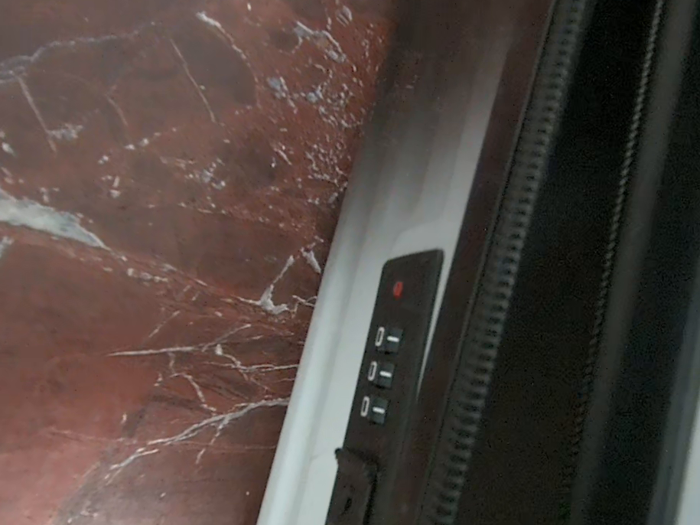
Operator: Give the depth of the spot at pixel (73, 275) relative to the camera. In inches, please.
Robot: Approximately 6.2 in.
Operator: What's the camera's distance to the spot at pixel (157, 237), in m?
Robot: Approximately 0.170 m.
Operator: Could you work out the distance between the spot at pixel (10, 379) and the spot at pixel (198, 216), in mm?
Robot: Approximately 70 mm.
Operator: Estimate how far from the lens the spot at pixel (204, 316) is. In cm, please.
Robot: Approximately 17.5 cm.
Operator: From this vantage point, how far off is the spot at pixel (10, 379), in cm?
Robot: Approximately 14.9 cm.
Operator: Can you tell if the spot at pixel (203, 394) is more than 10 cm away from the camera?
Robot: Yes.
